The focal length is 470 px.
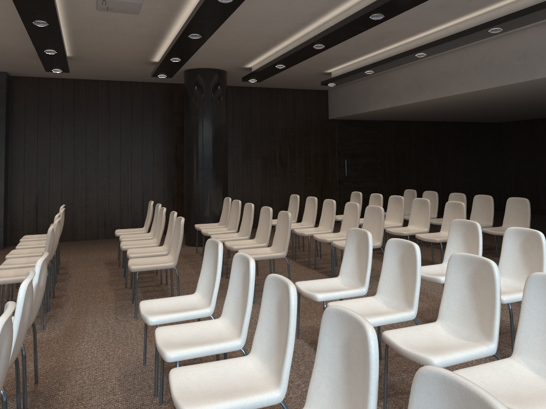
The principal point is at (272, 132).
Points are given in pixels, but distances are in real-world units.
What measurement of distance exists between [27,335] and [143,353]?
119 centimetres

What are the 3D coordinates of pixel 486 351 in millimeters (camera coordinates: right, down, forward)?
(1104, 1136, 2423)

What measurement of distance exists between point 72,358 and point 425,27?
17.3ft

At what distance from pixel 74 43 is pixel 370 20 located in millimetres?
4108

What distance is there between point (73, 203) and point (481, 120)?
10.1 meters

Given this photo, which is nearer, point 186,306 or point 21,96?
point 186,306

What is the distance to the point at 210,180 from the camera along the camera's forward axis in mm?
8229

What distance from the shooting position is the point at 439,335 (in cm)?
266

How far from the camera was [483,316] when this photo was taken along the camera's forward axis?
2.59m

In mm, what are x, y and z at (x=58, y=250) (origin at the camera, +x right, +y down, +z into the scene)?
(-3122, 1717, 6816)

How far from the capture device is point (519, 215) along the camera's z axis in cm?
660

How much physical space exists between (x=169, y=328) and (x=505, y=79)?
220 inches

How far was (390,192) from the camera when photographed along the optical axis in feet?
38.2

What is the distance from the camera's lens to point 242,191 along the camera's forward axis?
10263 millimetres

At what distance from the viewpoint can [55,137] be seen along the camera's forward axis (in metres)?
8.97

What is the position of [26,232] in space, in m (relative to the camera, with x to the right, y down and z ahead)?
(-4.57, 1.86, 8.69)

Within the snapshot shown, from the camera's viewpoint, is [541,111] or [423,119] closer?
[541,111]

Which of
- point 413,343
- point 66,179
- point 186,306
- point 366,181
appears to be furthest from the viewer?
point 366,181

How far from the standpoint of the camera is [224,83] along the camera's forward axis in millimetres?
8563

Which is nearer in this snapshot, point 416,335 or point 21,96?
point 416,335

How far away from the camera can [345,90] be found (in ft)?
34.2

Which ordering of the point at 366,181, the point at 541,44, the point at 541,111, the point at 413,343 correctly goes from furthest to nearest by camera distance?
the point at 366,181, the point at 541,111, the point at 541,44, the point at 413,343

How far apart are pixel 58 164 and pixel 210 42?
4422 millimetres
